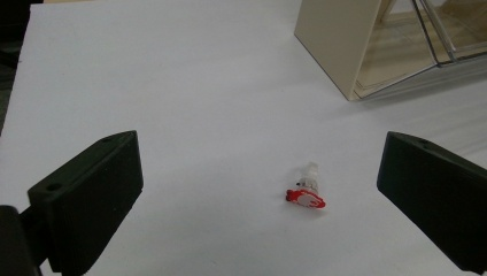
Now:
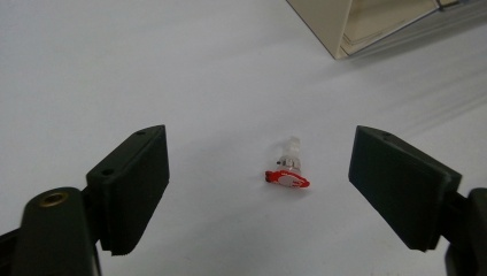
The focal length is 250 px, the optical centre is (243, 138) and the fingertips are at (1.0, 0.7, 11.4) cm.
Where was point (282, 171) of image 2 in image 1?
[302, 190]
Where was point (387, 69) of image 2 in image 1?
[395, 112]
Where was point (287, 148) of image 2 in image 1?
[306, 172]
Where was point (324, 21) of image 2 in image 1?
[340, 68]
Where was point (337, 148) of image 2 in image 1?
[351, 176]
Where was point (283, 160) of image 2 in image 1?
[302, 182]
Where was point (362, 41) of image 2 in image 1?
[372, 87]
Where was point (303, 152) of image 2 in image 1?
[320, 177]
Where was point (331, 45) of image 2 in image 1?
[345, 89]
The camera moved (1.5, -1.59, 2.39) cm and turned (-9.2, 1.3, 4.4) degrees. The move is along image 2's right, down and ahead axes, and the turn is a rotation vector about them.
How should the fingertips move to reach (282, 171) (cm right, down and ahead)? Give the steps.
Same point in image 1: (302, 190)
Lens distortion: small
With the camera's turn undone = (302, 190) rotated by (9.2, -1.3, -4.4) degrees = (297, 145)
Shift in y = 145 - 171 = -26 px
Pixels from centre = 145 - 138 = 7 px
Depth = (focal length × move down - pixels from centre × move ahead) / shift = (250 × (-1.59) - 7 × 2.39) / (-26) = (-397.5 - 16.73) / (-26) = -414.23 / (-26) = 15.9 cm
Right of the camera = (x - centre x) × depth / focal length = (282 - 243) × 15.9 / 250 = 2.5 cm
Down from the camera = (y - centre y) × depth / focal length = (171 - 138) × 15.9 / 250 = 2.1 cm
From the fingertips = (right, down, depth) - fingertips = (2.5, 2.1, 15.9) - (1.0, 0.7, 11.4) = (1.5, 1.4, 4.5) cm
Is that point where the fingertips would close? no
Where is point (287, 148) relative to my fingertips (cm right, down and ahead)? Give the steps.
Same point in image 1: (306, 172)
Lens distortion: small
With the camera's turn undone = (306, 172) rotated by (9.2, -1.3, -4.4) degrees = (300, 127)
Shift in y = 127 - 148 = -21 px
Pixels from centre = 127 - 138 = -11 px
Depth = (focal length × move down - pixels from centre × move ahead) / shift = (250 × (-1.59) - (-11) × 2.39) / (-21) = (-397.5 - (-26.29)) / (-21) = -371.21 / (-21) = 17.7 cm
Right of the camera = (x - centre x) × depth / focal length = (287 - 243) × 17.7 / 250 = 3.1 cm
Down from the camera = (y - centre y) × depth / focal length = (148 - 138) × 17.7 / 250 = 0.7 cm
From the fingertips = (right, down, depth) - fingertips = (3.1, 0.7, 17.7) - (1.0, 0.7, 11.4) = (2.1, 0.0, 6.3) cm
Is that point where the fingertips would close? no
